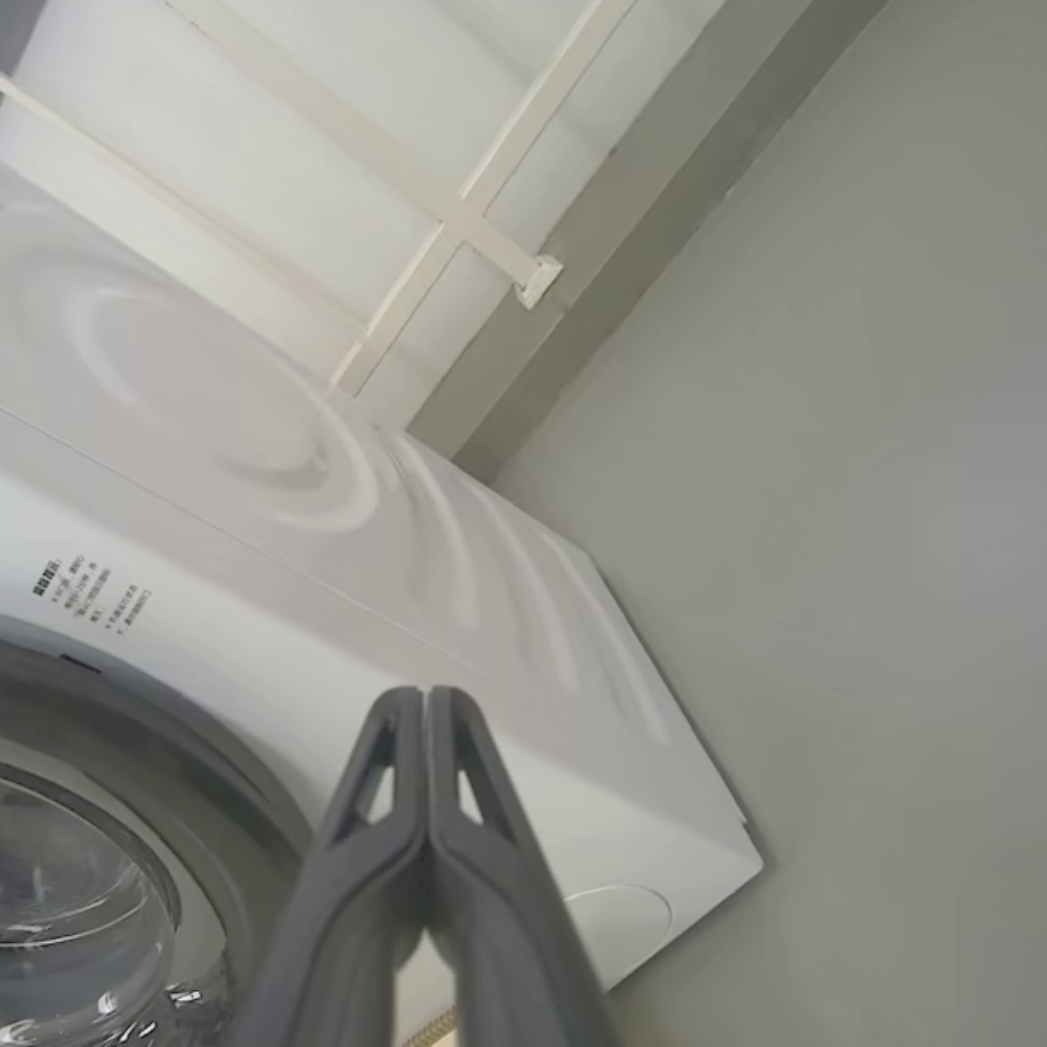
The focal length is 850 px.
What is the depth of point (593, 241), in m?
1.19
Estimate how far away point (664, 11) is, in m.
1.16
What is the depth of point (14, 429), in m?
0.40
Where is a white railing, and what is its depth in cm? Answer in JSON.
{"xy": [382, 154], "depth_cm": 115.9}
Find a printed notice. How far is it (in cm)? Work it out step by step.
Position in the image: (76, 586)
Opposite edges: (46, 566), (138, 617)
Size in the image = √((138 - 46)² + (617 - 566)²) = 105 px
Physical size ≈ 4.7 cm
Depth = focal length × physical size / size in the image = 850 × 4.7 / 105 = 38.0 cm
